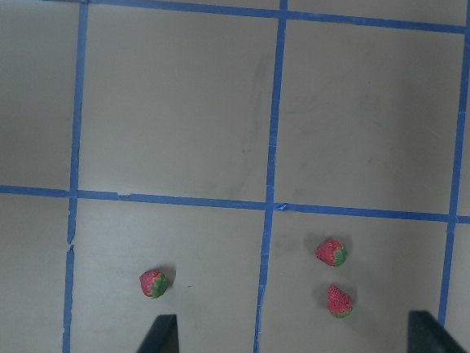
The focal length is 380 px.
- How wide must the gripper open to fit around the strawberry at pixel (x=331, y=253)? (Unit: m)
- 0.035 m
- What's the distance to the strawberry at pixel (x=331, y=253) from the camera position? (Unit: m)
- 0.458 m
